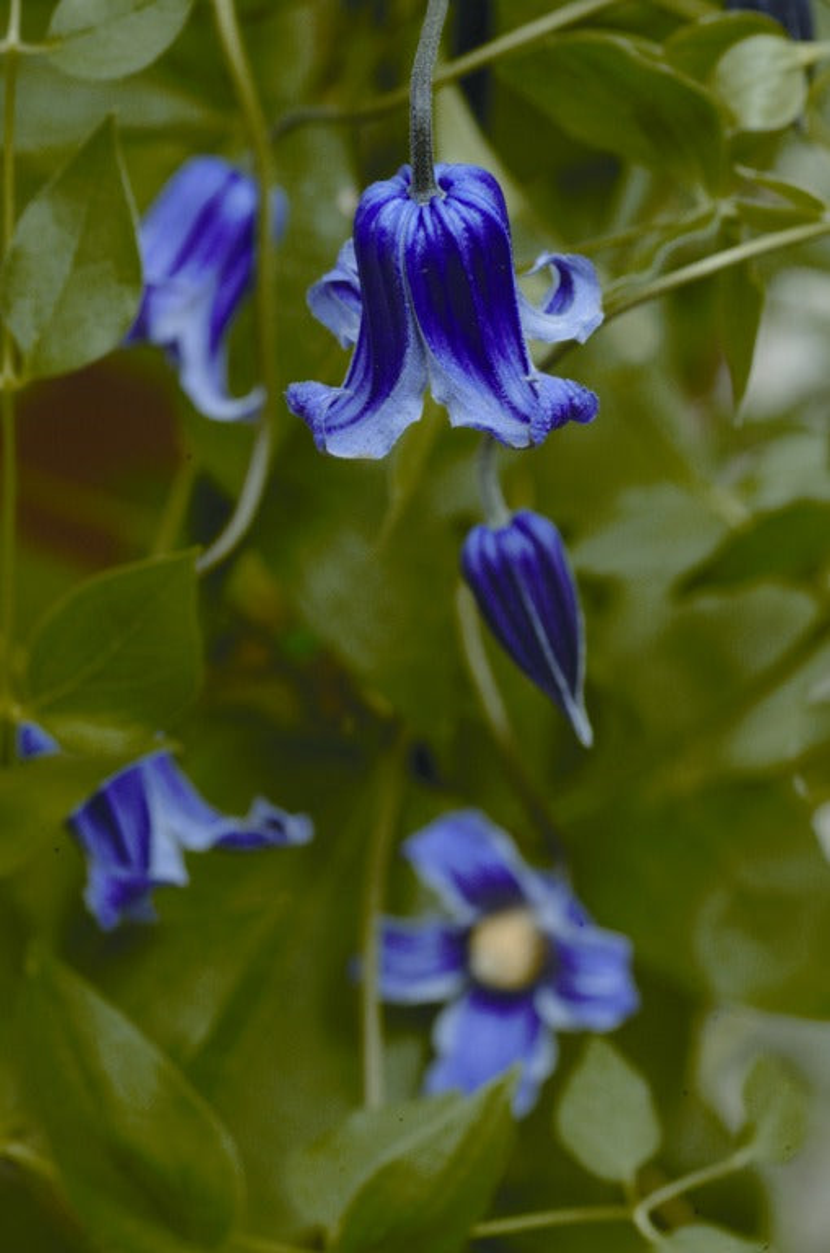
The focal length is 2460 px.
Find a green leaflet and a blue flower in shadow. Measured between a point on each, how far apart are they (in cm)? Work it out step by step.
Green leaflet: pixel (123, 1123), depth ~ 35.1 cm
Blue flower in shadow: pixel (501, 960), depth ~ 44.9 cm
Difference in the image plane ~ 5.8 cm
Depth difference = 44.9 - 35.1 = 9.8 cm
Total distance = sqrt(difference in the image plane**2 + depth difference**2) = sqrt(5.8**2 + 9.8**2) = 11.4 cm
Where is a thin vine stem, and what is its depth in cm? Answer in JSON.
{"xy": [370, 920], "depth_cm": 41.1}
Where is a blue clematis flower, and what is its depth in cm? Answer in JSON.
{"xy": [441, 322], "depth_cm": 31.3}
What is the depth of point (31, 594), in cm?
49.0
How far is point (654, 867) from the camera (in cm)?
43.7
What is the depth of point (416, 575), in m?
0.405
